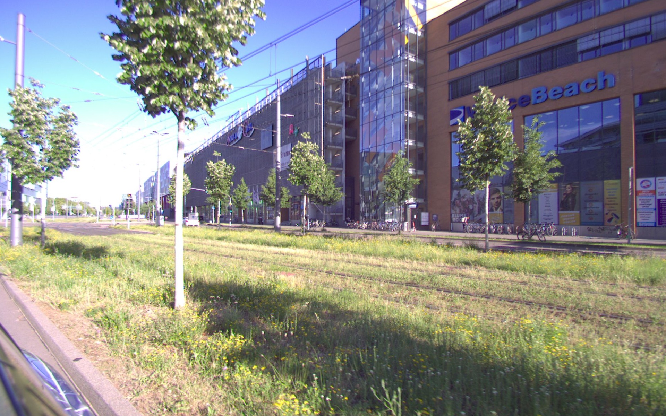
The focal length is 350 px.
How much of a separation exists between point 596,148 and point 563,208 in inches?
201

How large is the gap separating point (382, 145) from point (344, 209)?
12.1 meters

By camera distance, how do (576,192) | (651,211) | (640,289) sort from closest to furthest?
(640,289) < (651,211) < (576,192)

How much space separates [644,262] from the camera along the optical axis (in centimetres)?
967

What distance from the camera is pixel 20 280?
7291mm

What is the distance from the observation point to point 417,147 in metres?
39.8

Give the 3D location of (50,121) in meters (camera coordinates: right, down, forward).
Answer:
(-10.72, -3.19, 13.35)

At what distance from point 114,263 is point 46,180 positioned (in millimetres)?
5814

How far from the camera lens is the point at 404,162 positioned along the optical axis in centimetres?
2993

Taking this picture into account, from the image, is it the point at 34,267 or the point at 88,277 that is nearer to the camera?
the point at 88,277

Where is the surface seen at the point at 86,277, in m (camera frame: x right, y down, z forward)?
(-5.10, 1.46, 7.31)

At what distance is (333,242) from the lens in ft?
56.2

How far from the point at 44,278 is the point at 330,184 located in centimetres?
3019

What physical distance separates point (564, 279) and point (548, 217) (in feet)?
81.3

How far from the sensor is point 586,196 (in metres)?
27.6

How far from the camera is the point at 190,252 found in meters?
15.3

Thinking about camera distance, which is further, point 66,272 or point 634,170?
point 634,170

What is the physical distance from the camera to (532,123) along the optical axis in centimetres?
2280

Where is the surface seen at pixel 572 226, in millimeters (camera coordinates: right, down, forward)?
(19970, 1533, 28208)

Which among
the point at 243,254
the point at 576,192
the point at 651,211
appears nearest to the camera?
the point at 243,254

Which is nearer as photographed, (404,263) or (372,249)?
(404,263)

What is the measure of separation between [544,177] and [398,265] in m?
16.7

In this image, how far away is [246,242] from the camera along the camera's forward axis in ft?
64.7
